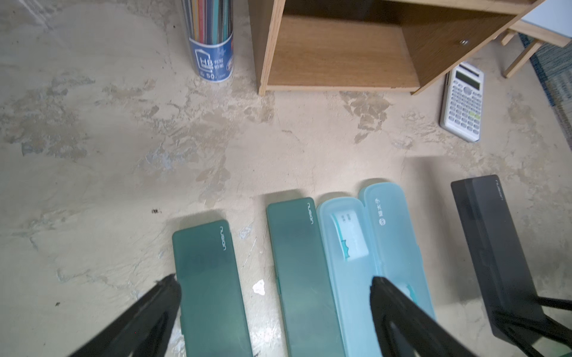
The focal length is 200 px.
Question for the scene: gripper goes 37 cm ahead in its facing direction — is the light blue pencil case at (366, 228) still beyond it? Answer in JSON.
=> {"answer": false}
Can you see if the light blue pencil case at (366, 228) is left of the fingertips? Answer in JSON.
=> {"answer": false}
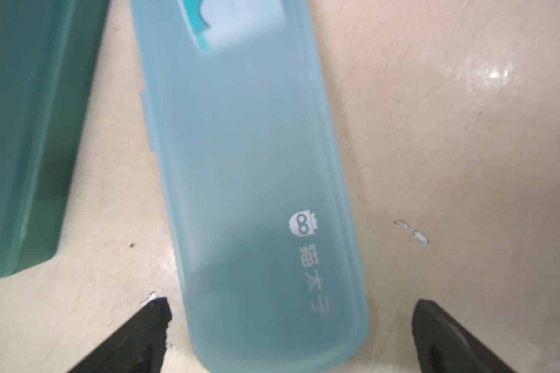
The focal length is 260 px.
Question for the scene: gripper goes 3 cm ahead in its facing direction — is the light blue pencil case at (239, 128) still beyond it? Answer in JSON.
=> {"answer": true}
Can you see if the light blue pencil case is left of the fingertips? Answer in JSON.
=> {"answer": true}
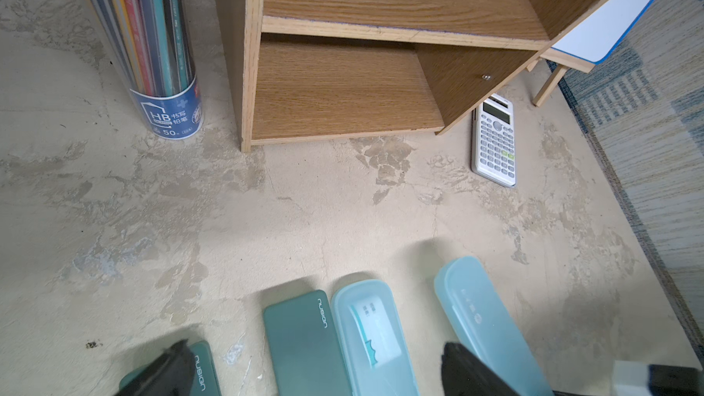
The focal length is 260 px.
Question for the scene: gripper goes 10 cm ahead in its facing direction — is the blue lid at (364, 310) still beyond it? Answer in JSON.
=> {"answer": true}
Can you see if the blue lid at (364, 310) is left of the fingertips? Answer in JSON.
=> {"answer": false}
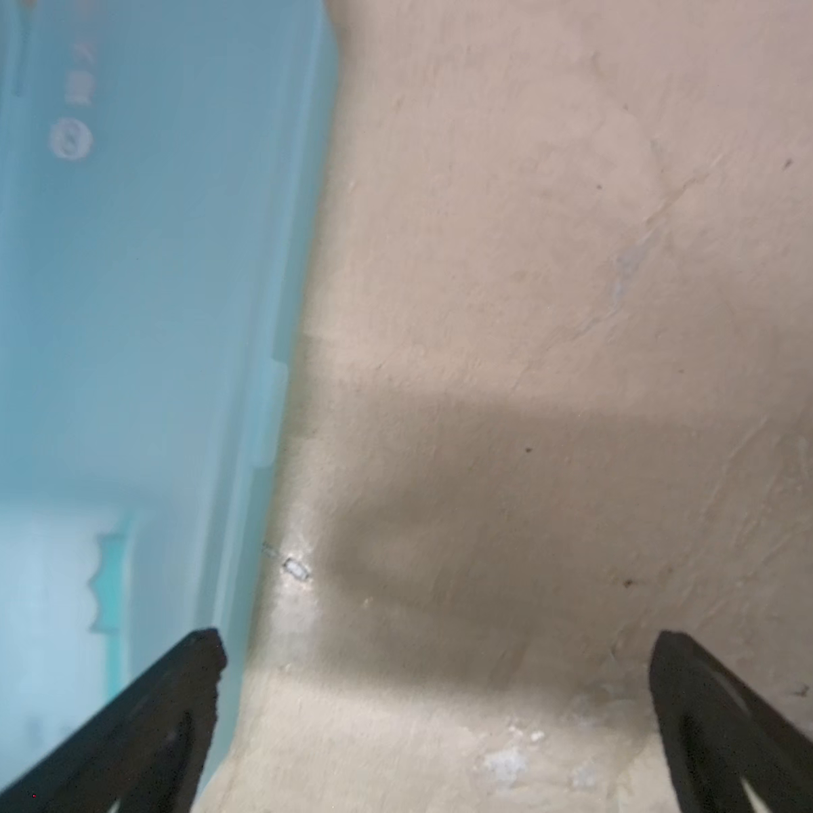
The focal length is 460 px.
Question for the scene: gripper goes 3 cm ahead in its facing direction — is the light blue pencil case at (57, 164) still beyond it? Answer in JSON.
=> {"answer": true}
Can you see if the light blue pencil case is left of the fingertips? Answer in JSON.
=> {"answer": true}
